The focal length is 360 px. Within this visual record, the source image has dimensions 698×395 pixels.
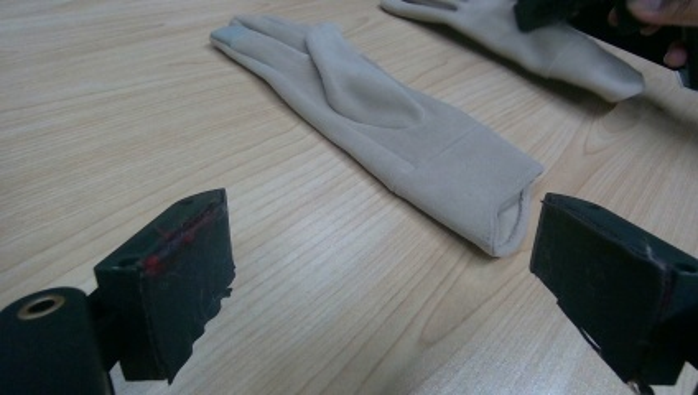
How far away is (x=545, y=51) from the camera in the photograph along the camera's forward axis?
288 millimetres

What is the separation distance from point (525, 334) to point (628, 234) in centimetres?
8.6

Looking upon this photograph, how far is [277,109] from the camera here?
0.719 feet

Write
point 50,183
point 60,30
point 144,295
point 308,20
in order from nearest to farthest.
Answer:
1. point 144,295
2. point 50,183
3. point 60,30
4. point 308,20

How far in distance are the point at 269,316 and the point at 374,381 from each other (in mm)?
44

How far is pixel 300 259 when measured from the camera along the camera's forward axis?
0.150m

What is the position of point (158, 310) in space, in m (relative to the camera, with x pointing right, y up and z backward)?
(-0.034, -0.020, -0.063)

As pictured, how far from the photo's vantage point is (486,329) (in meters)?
0.141

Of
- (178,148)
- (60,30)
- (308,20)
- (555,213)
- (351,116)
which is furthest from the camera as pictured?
(308,20)

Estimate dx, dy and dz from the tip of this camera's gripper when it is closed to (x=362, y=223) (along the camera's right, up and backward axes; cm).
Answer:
(-0.3, -0.4, -5.5)

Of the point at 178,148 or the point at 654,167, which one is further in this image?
the point at 654,167

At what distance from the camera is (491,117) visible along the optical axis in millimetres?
251

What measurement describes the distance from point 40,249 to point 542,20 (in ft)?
1.160

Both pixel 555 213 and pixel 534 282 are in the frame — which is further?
pixel 534 282

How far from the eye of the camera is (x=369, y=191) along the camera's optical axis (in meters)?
0.183

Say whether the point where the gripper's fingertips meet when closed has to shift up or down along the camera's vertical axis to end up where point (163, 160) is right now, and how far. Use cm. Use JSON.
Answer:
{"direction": "up", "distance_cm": 2.6}

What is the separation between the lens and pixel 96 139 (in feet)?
0.588

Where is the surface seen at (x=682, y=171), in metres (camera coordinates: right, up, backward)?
(0.225, 0.018, -0.239)

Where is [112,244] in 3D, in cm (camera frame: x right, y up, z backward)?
(-9.4, -1.9, -14.1)

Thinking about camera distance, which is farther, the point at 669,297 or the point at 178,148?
the point at 178,148

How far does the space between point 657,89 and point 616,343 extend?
0.369m

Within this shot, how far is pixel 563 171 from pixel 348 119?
0.450 feet

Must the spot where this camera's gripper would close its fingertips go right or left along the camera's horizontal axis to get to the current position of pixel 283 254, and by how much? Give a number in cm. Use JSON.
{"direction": "left", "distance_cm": 3.7}

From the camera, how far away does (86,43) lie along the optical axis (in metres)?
0.238

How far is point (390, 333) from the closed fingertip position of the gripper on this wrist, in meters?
0.048

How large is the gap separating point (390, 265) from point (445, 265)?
25 millimetres

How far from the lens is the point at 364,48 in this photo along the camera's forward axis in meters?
0.294
